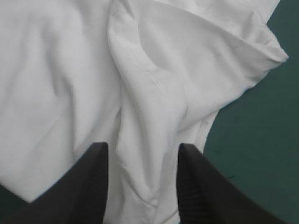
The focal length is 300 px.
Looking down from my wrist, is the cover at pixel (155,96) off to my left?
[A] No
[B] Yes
A
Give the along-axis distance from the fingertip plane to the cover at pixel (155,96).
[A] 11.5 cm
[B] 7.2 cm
A
